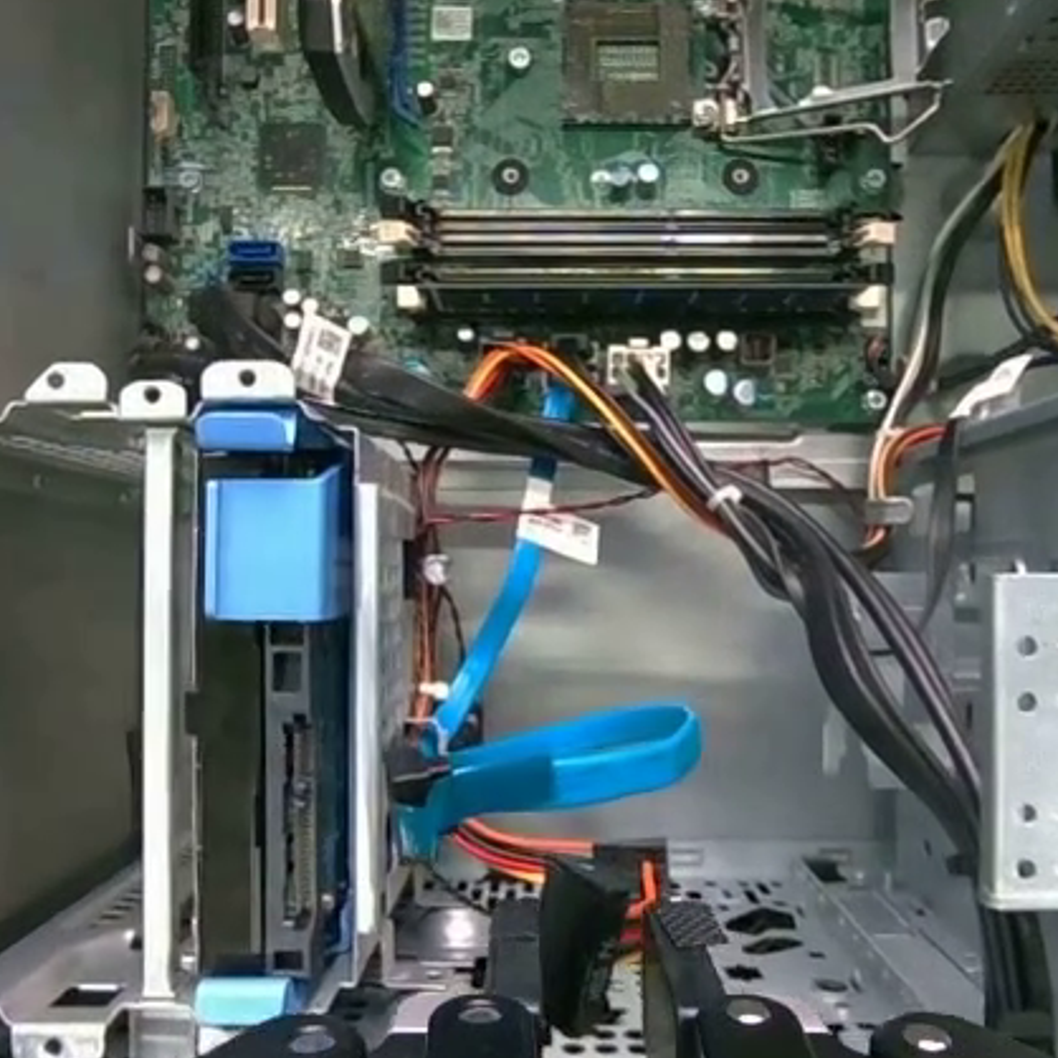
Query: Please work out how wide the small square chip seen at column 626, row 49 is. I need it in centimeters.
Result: Approximately 4 cm.
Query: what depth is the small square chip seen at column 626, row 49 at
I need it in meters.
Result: Its depth is about 0.33 m.
